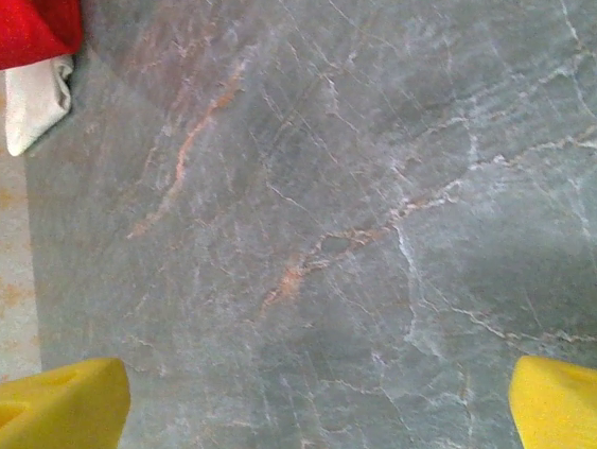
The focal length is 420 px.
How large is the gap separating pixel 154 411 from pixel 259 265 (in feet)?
0.580

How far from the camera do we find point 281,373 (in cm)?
19.1

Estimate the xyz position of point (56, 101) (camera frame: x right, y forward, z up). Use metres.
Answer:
(-0.231, 0.402, 0.117)

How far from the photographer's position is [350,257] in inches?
6.14

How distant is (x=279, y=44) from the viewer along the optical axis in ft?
0.585

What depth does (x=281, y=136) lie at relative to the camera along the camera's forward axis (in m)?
0.181

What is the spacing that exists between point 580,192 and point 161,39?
24.7 cm

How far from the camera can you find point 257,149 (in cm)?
19.4

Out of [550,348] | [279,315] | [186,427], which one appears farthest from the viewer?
[186,427]

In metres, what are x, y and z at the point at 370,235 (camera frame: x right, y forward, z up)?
(0.026, 0.148, -0.004)

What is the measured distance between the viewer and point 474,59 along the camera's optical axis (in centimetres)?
11.6

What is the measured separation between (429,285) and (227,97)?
13.8cm

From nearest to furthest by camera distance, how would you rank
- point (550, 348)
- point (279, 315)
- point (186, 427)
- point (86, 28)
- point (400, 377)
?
point (550, 348) → point (400, 377) → point (279, 315) → point (186, 427) → point (86, 28)

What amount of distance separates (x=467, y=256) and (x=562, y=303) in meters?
0.028

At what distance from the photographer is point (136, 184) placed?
0.987 ft

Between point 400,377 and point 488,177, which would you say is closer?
point 488,177

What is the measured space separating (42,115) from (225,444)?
0.391 meters

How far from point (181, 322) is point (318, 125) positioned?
16.1 cm

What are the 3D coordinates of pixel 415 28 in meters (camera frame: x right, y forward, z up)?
(0.037, 0.130, 0.063)

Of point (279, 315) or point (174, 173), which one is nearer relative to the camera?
point (279, 315)

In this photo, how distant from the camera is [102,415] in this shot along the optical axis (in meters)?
0.087

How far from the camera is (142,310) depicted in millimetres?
306

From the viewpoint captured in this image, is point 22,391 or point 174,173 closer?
point 22,391
